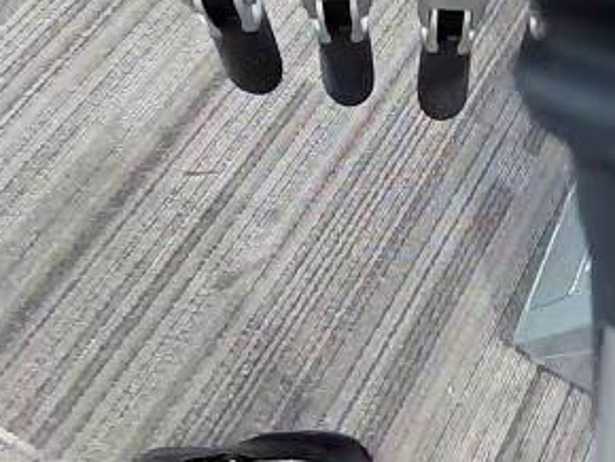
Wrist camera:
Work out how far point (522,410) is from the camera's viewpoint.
576 millimeters
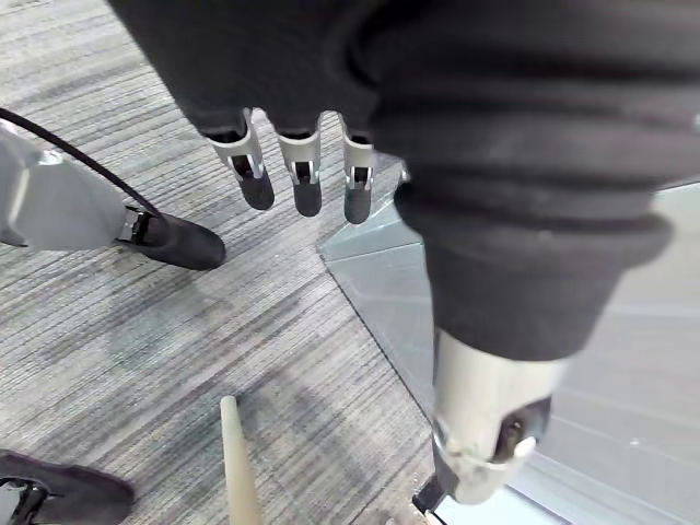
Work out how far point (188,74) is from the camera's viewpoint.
67 millimeters
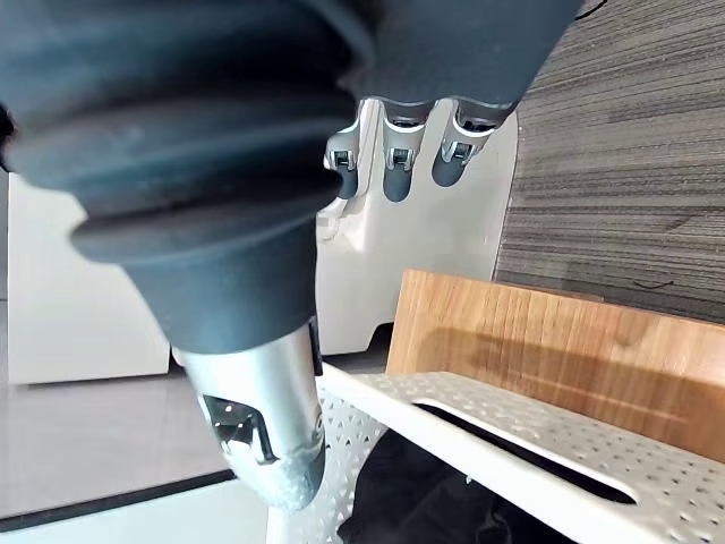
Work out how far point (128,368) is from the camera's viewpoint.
369 millimeters
